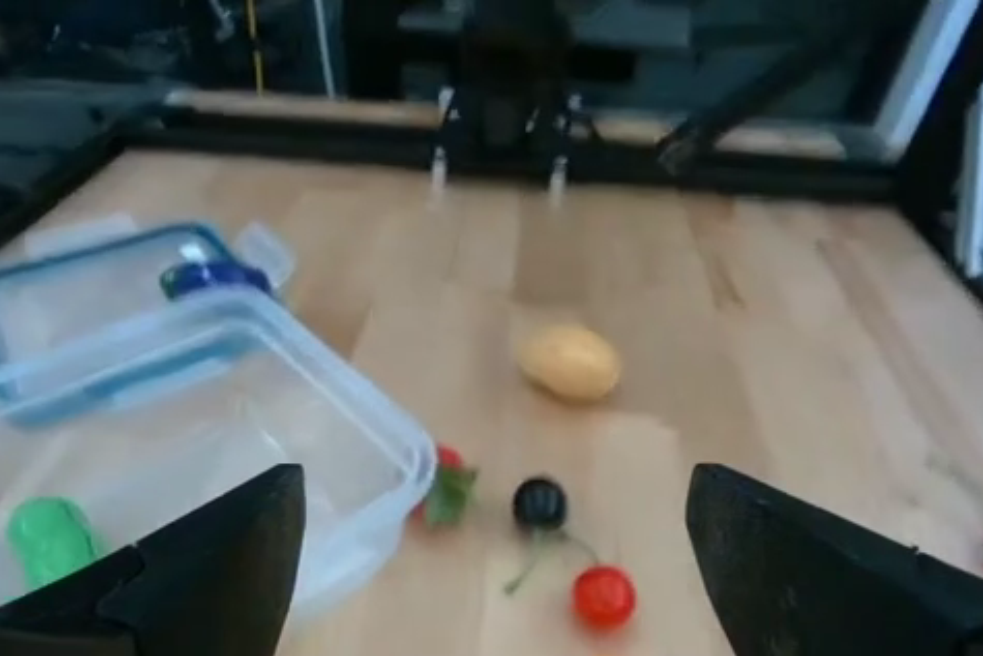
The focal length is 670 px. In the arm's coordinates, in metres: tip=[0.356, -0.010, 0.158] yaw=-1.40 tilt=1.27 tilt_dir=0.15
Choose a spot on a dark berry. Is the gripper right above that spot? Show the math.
Dark berry: pixel (541, 503)
Where the gripper would land: below the image
Offset right in the image: about 0.047 m
Offset up in the image: about 0.129 m
Image right, in the arm's axes = (cos(yaw), sin(yaw)) = (cos(-1.40), sin(-1.40)) = (0.170, -0.985)
Image up, in the arm's axes = (-sin(yaw), cos(yaw)) = (0.985, 0.170)
Move = offset right * image right + offset up * image up = 0.047 * (0.170, -0.985) + 0.129 * (0.985, 0.170) = (0.135, -0.024) m
Goal = tip + move = (0.356, -0.010) + (0.135, -0.024) = (0.491, -0.034) m
Length of the move = sqrt(0.135^2 + (-0.024)^2) = 0.137 m
Lined up (within 0.02 m)? 0.137 >= 0.02, so no
